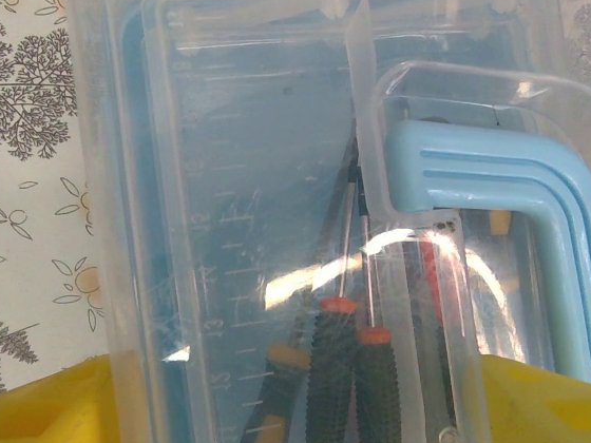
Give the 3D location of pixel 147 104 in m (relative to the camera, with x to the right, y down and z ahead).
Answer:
(-0.073, -0.057, 0.203)

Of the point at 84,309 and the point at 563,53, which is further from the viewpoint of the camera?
the point at 563,53

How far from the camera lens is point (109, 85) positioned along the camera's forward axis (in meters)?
0.199

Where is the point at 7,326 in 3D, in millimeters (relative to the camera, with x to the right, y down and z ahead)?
(-127, 46, 180)

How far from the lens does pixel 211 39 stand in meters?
0.208

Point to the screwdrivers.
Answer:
[379,401]

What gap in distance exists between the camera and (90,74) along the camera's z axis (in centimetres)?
19.7

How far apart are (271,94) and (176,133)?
0.171ft

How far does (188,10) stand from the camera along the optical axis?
0.676ft

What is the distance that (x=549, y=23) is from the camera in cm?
26.8

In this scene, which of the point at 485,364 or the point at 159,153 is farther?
the point at 159,153

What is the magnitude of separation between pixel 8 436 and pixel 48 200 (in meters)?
0.140

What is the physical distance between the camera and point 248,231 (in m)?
0.209

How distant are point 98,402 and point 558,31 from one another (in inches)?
12.90

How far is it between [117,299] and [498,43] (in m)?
0.265

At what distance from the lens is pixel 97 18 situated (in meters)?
0.198

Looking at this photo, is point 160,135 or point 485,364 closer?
point 485,364

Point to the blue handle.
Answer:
[508, 179]

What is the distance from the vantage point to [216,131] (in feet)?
0.683
